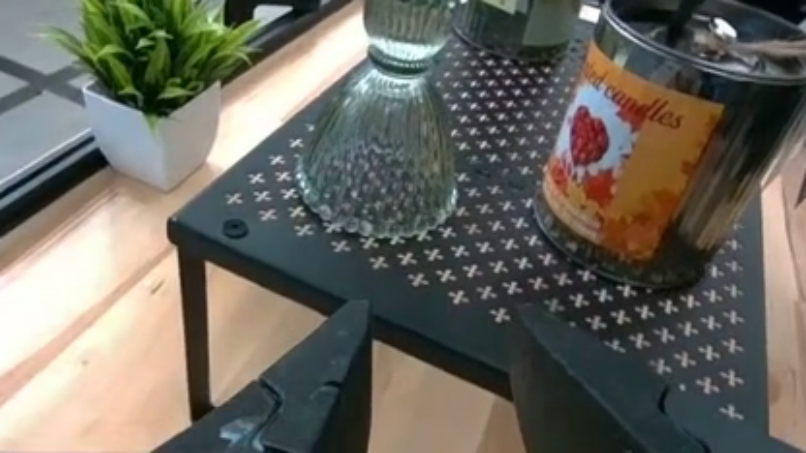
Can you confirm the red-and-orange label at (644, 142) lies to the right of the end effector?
Yes.
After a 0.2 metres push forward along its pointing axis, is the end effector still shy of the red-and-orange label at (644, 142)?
No.
